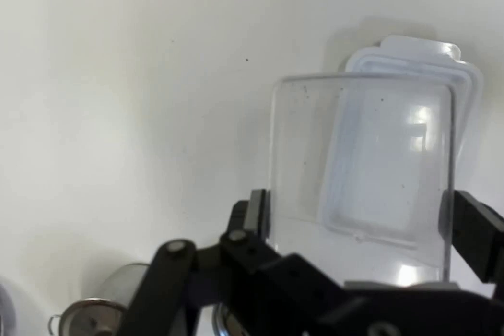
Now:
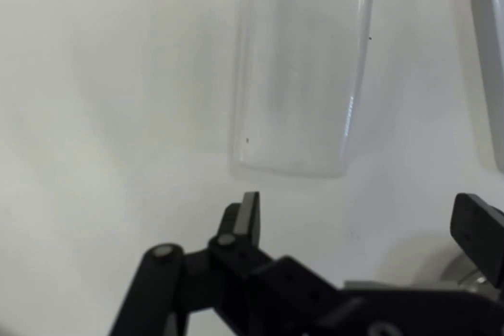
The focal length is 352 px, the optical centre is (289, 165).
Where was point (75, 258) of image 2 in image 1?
out of view
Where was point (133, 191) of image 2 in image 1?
[14, 98]
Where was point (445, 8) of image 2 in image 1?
[322, 63]
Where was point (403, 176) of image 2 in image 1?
[241, 185]
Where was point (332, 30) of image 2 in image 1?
[226, 37]
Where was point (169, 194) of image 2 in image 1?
[45, 114]
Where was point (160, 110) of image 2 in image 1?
[58, 38]
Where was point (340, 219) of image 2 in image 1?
[180, 197]
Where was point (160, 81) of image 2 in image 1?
[66, 12]
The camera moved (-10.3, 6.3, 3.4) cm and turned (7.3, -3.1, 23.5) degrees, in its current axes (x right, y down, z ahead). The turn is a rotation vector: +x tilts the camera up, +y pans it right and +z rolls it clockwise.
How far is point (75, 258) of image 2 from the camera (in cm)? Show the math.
Same point in image 1: out of view, so can't triangulate
Depth ≈ 34.6 cm
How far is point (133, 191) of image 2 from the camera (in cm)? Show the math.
Same point in image 1: (14, 98)
Lens distortion: small
Corrected for the turn = (14, 98) rotated by (-7.3, 3.1, -23.5) degrees = (47, 251)
Shift in x = 47 - 133 = -86 px
Pixels from centre = 47 - 289 = -242 px
Depth = (focal length * move right - pixels from centre * move ahead) / shift = (352 * (-10.3) - (-242) * 3.4) / (-86) = (-3625.6 - (-822.8)) / (-86) = -2802.8 / (-86) = 32.6 cm
